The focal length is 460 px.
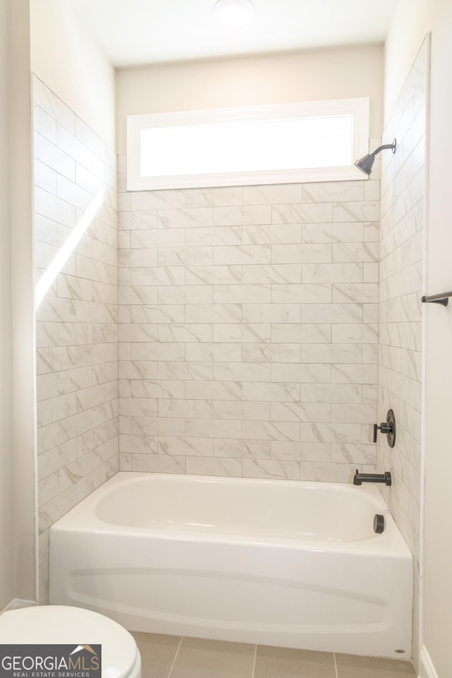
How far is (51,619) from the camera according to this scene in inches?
54.1

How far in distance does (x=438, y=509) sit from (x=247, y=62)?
2.55 m

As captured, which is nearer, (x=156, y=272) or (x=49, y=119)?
(x=49, y=119)

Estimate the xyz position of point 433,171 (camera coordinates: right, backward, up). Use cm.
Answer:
(74, -165, 60)

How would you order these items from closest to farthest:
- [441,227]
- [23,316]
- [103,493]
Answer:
[441,227]
[23,316]
[103,493]

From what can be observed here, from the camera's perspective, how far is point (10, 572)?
6.69 feet

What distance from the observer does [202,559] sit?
201 cm

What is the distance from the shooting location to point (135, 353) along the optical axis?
9.53 feet

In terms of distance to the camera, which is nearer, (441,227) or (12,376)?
(441,227)

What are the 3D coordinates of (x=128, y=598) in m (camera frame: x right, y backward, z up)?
(-0.44, -2.08, -1.17)

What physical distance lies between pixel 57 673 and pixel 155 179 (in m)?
2.46

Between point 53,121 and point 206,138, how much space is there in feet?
3.19

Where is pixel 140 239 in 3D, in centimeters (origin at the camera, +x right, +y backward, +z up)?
(-53, -288, 62)

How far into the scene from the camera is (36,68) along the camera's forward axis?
6.63ft

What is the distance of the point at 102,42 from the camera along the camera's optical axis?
2594mm

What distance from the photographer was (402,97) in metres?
2.13

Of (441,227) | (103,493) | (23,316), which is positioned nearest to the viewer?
(441,227)

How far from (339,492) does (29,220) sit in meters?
2.15

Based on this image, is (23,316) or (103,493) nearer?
(23,316)

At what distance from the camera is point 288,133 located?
273 centimetres

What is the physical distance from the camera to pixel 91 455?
2.55 meters

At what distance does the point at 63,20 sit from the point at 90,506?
7.88ft

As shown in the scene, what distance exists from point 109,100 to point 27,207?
3.74ft
